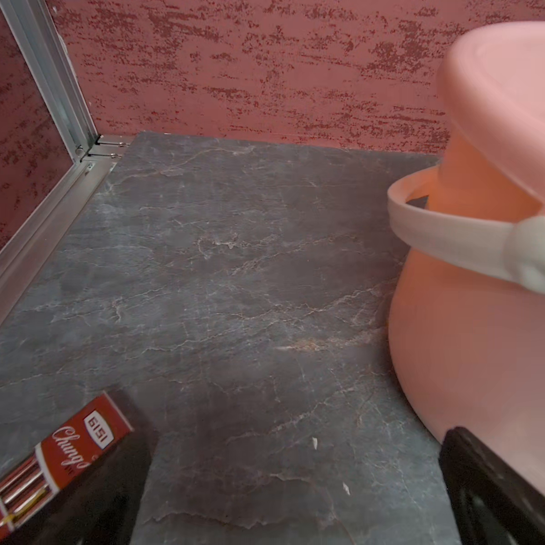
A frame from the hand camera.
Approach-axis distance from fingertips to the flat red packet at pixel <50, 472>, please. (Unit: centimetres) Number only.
3.7
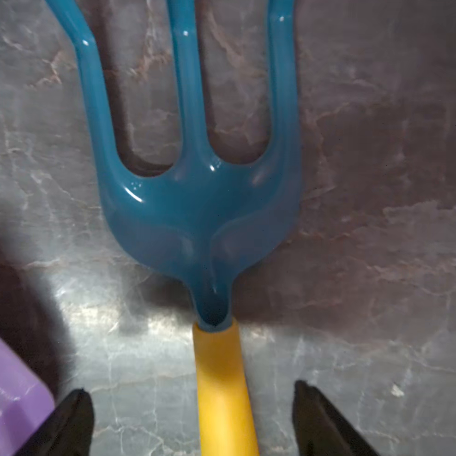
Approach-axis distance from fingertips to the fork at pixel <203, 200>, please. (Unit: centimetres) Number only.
3.9
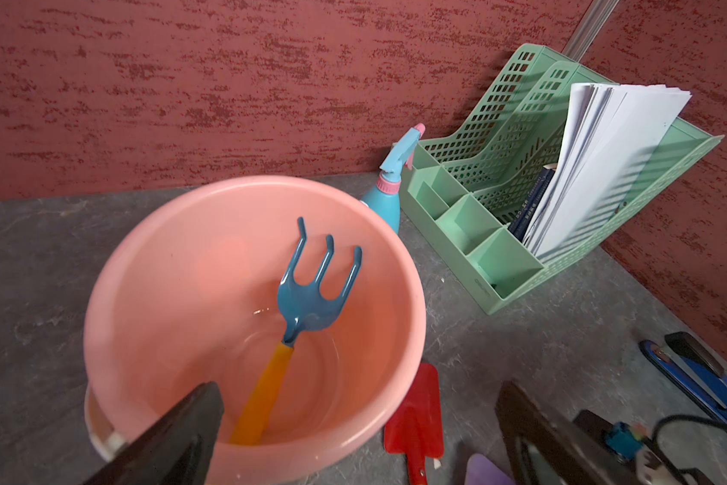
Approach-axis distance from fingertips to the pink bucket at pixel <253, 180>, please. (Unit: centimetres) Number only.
19.4
